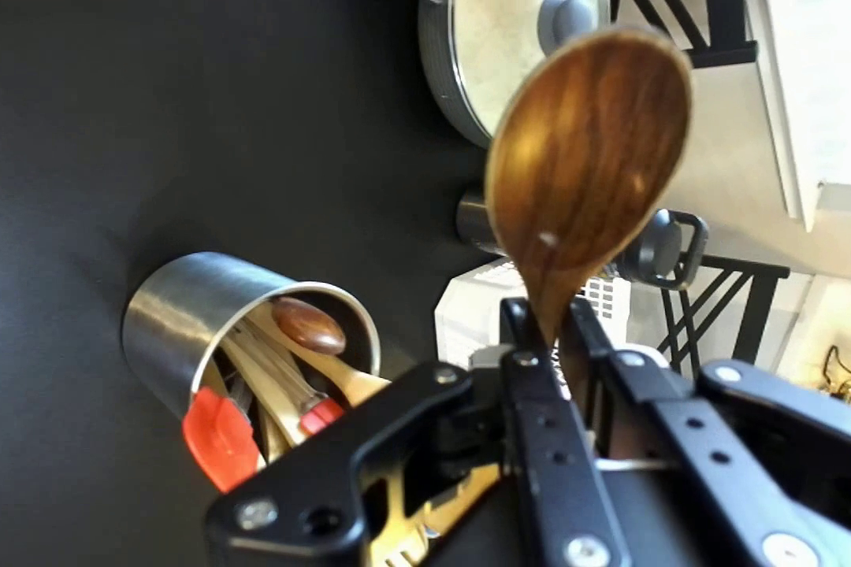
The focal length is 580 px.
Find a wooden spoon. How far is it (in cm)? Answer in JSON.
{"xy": [585, 152], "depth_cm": 13.6}
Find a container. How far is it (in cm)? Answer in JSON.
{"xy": [199, 294], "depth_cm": 40.7}
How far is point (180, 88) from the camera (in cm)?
45.3
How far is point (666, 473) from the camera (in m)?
0.094
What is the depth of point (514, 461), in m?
0.093
